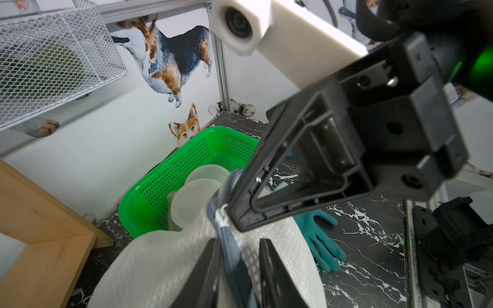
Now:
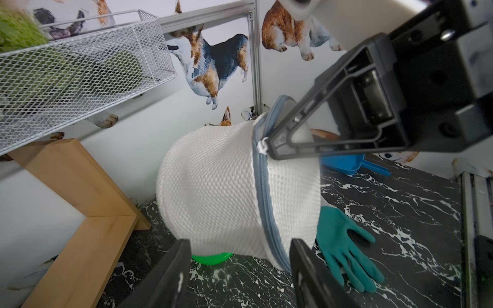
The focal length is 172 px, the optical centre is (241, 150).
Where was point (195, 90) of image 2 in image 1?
[154, 87]
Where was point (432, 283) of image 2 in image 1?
[383, 252]
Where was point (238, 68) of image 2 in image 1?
[201, 62]
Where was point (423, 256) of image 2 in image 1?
[376, 230]
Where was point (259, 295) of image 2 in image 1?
hidden
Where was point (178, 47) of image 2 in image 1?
[129, 39]
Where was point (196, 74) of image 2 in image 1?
[154, 69]
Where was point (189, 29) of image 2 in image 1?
[140, 18]
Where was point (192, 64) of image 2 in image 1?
[148, 58]
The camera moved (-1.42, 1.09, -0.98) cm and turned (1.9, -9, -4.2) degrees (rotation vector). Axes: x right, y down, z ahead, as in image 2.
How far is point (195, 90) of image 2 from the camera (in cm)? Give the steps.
Same point in image 1: (154, 87)
Lens distortion: small
With the camera's turn undone = (154, 87) rotated by (-1.9, 9, 4.2) degrees = (191, 92)
Parallax in x = 191 - 195 = -4 px, too small to triangulate
Estimated depth ~ 59.4 cm
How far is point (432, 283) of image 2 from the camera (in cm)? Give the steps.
Same point in image 1: (383, 252)
Lens distortion: small, but non-square pixels can throw off triangulation
Estimated depth ~ 33.9 cm
